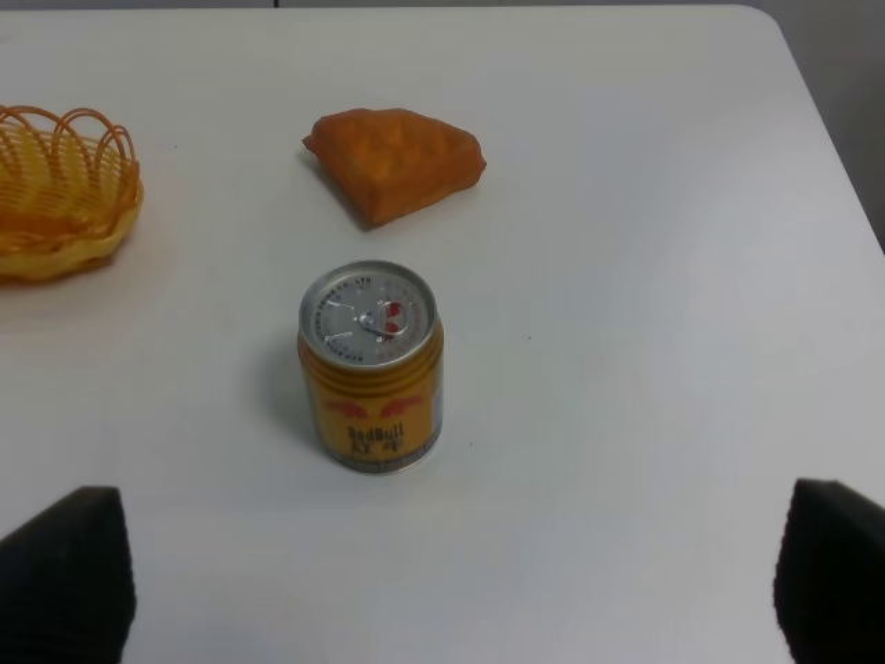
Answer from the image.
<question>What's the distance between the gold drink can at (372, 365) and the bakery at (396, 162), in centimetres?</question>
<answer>19.0 cm</answer>
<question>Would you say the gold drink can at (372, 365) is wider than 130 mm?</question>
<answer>no</answer>
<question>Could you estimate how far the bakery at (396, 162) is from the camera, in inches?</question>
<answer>19.6 in</answer>
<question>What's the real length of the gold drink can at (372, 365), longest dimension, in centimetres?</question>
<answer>10.3 cm</answer>
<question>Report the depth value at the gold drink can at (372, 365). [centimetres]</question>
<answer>34.5 cm</answer>
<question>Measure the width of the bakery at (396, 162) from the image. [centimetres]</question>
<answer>8.5 cm</answer>
